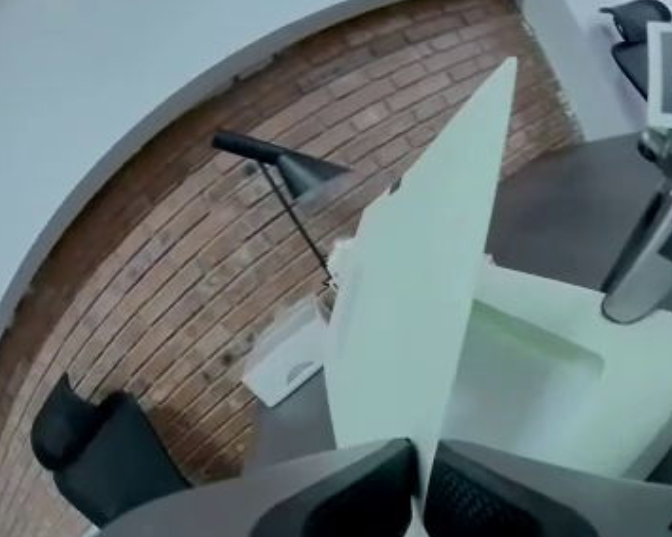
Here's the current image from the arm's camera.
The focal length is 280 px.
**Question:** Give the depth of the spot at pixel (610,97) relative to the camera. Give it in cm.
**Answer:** 65.3

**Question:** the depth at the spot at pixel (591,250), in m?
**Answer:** 0.288

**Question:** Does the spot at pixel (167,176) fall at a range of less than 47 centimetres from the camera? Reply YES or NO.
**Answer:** NO

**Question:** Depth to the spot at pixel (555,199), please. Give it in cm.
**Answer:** 48.4

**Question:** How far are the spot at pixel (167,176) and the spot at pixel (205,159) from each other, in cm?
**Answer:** 11.4

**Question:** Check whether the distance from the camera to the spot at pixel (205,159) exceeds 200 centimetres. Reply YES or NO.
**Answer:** NO

